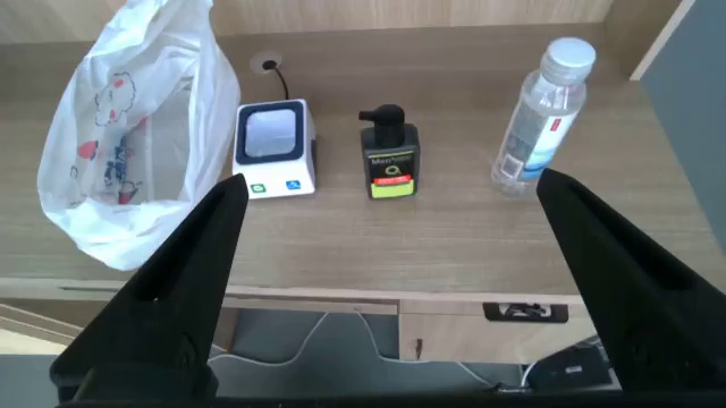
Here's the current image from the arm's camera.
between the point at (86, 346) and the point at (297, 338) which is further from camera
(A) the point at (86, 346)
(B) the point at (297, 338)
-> B
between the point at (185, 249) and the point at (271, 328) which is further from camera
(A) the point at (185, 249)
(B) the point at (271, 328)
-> B
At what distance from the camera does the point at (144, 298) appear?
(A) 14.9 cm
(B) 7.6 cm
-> B
